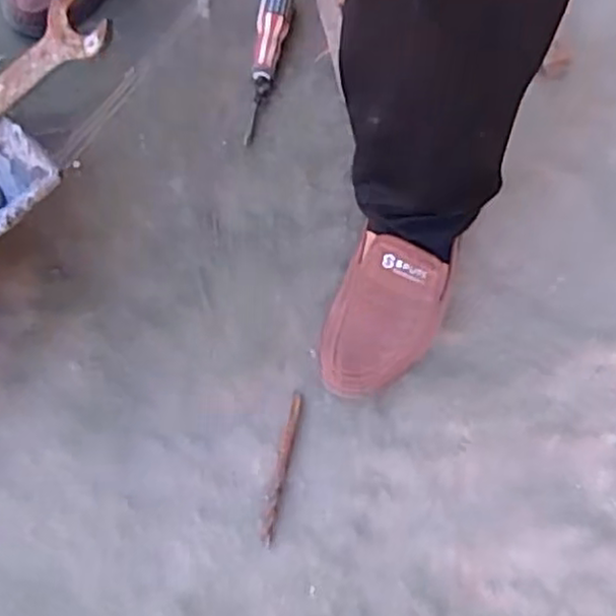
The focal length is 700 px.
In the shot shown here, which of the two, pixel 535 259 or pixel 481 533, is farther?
pixel 535 259

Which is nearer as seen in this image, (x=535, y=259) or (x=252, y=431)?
(x=252, y=431)

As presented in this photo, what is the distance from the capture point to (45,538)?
59.4cm

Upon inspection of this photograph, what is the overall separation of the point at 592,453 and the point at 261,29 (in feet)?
1.794

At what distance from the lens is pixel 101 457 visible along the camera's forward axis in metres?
0.621

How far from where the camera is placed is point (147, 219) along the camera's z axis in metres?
0.708

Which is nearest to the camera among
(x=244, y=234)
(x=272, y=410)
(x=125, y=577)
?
(x=125, y=577)

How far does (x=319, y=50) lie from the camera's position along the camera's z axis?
2.554ft

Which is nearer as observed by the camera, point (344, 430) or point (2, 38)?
point (344, 430)

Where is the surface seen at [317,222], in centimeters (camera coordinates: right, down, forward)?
(0.9, -8.5, 71.8)

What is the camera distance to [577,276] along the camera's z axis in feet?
2.333

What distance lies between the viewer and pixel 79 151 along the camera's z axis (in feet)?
2.345

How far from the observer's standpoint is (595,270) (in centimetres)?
71.4

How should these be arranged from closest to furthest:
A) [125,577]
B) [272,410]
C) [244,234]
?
[125,577] < [272,410] < [244,234]

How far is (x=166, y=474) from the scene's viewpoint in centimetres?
61.6

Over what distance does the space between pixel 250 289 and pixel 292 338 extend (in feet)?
0.217

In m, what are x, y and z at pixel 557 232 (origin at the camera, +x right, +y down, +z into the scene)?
(0.255, -0.075, 0.725)

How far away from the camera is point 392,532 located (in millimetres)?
612

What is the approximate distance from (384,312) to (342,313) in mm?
40

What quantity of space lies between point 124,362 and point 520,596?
1.364ft

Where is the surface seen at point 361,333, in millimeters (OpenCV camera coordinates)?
(49, 24, 631)

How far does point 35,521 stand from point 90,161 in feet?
1.158

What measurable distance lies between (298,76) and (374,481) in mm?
433
